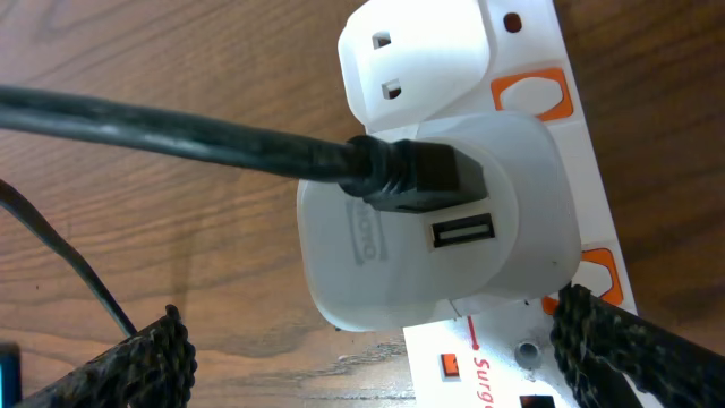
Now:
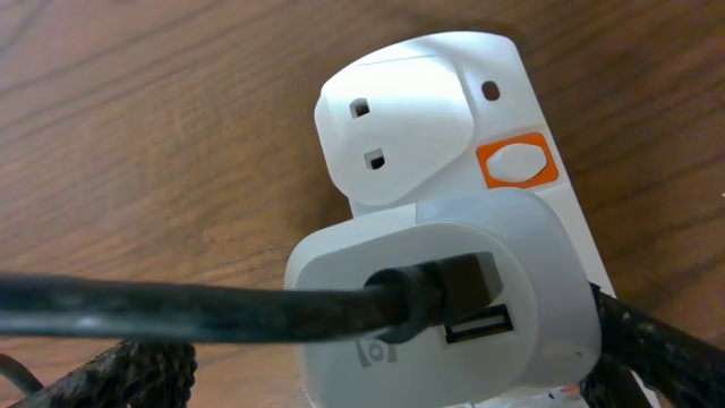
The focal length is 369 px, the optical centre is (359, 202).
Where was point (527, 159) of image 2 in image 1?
[542, 93]
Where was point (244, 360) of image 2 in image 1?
[266, 278]
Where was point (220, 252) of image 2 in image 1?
[249, 180]
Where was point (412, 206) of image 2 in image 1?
[416, 125]
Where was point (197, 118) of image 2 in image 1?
[234, 54]
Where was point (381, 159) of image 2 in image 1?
[398, 90]
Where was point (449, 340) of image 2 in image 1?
[436, 245]
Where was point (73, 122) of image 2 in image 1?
[124, 57]
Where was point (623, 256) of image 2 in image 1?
[635, 201]
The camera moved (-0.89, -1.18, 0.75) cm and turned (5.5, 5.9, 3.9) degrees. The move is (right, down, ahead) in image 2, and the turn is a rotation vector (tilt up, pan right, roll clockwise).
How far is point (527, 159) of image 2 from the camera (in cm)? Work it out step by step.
In image 1: (542, 93)
Lens distortion: small
Without the rotation = (542, 93) rotated by (-5.5, -5.9, -3.9) degrees = (487, 124)
Disparity in x = 487 - 527 = -40 px
Pixels from centre = 487 - 359 = 128 px
Depth = (focal length × move right - pixels from centre × move ahead) / disparity = (369 × (-0.89) - 128 × 0.75) / (-40) = (-328.41 - 96) / (-40) = -424.41 / (-40) = 10.6 cm
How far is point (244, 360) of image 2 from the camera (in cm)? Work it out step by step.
In image 1: (266, 278)
Lens distortion: small
Without the rotation = (266, 278) rotated by (-5.5, -5.9, -3.9) degrees = (228, 327)
Disparity in y = 327 - 360 = -33 px
Pixels from centre = 327 - 202 = 125 px
Depth = (focal length × move down - pixels from centre × move ahead) / disparity = (369 × (-1.18) - 125 × 0.75) / (-33) = (-435.42 - 93.75) / (-33) = -529.17 / (-33) = 16.0 cm
